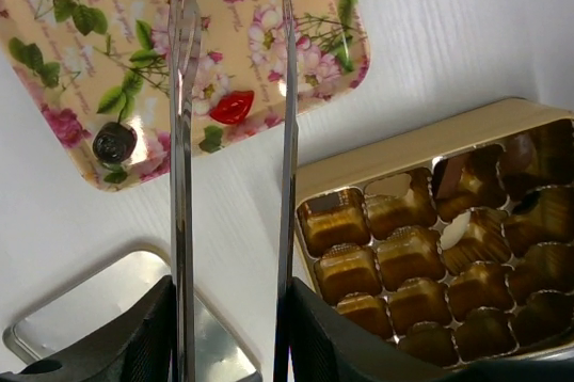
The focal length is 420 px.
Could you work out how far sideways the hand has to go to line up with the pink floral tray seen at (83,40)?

9.7 centimetres to the left

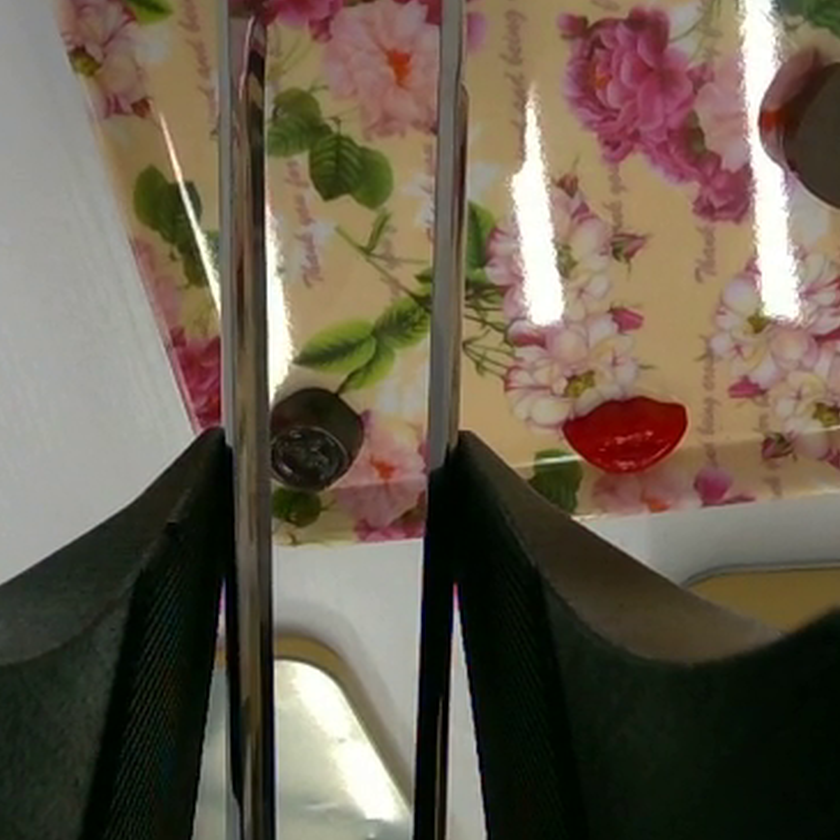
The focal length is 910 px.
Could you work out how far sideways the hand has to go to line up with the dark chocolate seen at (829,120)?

10.9 centimetres to the right

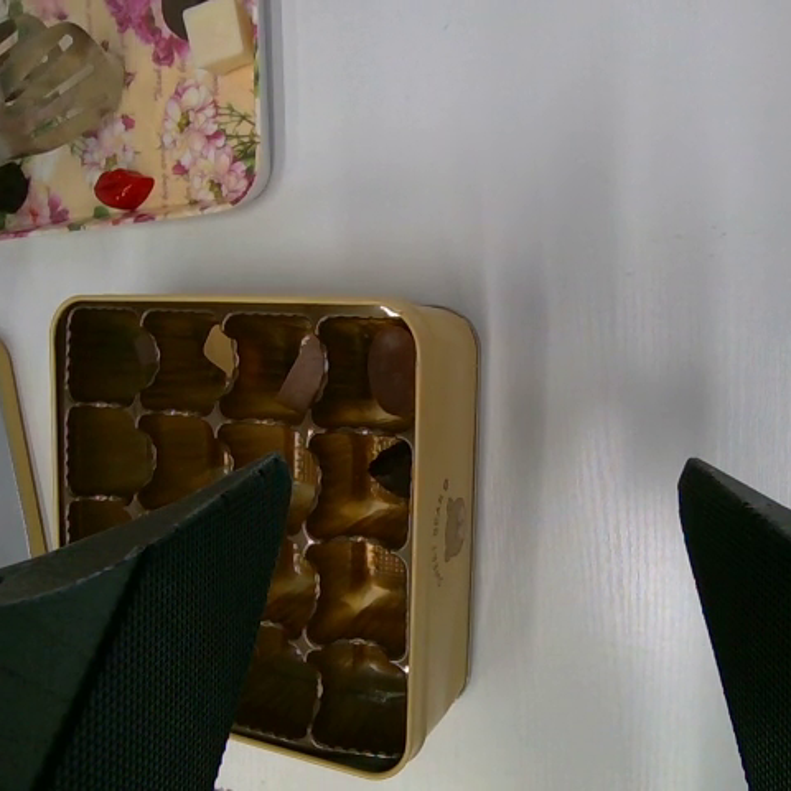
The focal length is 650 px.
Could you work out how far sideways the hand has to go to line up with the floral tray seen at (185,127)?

15.0 centimetres to the left

